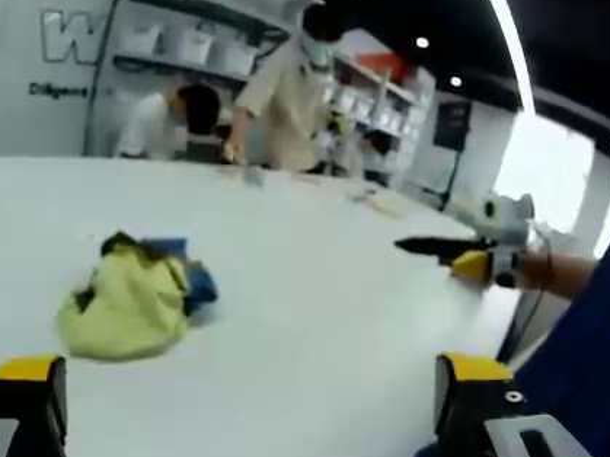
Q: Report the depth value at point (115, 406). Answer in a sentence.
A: Point (115, 406) lies at roughly 0.22 meters from the camera.
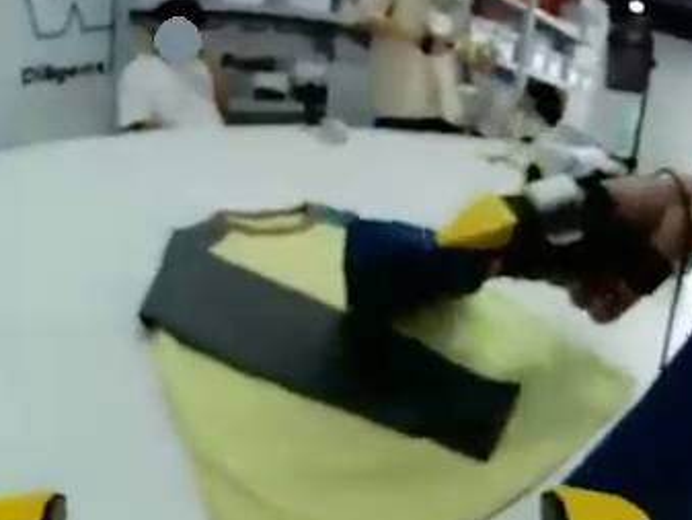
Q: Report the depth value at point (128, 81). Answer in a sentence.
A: Point (128, 81) lies at roughly 1.47 meters from the camera.
